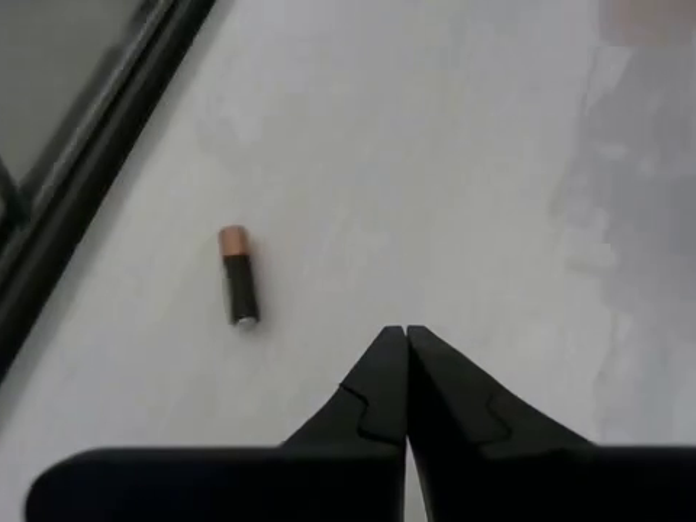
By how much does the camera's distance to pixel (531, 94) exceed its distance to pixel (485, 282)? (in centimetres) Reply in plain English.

Subtracting the depth of pixel (485, 282) from that of pixel (531, 94) gives 3.6 centimeters.

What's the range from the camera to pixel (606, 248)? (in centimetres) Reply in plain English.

Along the camera's viewing axis, pixel (606, 248) is 21.0 centimeters out.

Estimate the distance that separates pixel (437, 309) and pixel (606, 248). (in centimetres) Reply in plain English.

Measured in 3D, the distance from pixel (437, 309) to pixel (606, 248) is 8.2 centimeters.

